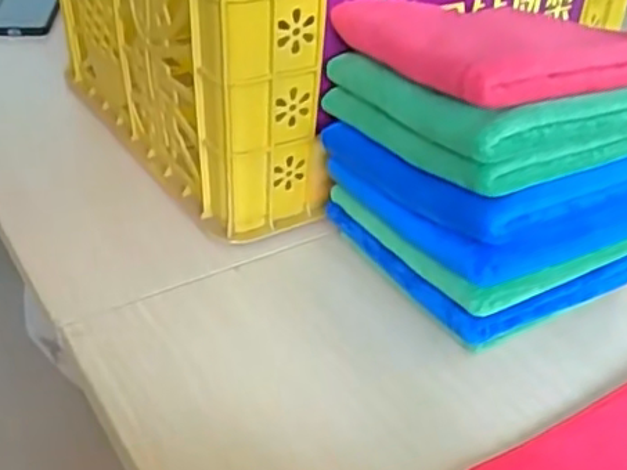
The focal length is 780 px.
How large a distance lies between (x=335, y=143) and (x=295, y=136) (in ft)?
0.13

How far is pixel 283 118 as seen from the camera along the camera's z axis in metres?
0.59

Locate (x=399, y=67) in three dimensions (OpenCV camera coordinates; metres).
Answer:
(0.056, -0.110, 0.509)

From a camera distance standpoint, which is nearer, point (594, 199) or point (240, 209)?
point (594, 199)

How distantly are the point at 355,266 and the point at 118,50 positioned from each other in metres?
0.30

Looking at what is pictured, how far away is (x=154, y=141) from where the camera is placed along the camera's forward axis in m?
0.71

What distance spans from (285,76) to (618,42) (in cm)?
22.8

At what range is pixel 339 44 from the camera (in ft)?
1.87

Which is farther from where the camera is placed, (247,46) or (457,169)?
(247,46)

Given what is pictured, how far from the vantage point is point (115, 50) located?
69.4 centimetres

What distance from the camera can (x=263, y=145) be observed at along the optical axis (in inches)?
23.51

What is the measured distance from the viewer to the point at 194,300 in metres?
0.58

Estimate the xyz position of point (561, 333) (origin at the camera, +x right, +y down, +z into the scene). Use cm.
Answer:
(17.8, 7.1, 55.9)

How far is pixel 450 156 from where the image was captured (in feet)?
1.58

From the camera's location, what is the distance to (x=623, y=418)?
18.92 inches

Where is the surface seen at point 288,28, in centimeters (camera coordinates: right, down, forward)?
(-1.7, -14.5, 54.7)

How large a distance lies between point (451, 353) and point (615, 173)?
16.2 cm

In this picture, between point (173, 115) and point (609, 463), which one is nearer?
point (609, 463)

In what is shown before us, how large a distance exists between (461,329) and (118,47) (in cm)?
40.3

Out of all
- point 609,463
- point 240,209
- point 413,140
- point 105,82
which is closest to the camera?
point 609,463

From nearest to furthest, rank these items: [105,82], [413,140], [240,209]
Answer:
[413,140] → [240,209] → [105,82]

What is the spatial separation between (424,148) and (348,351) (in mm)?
146

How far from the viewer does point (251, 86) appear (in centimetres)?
56.0
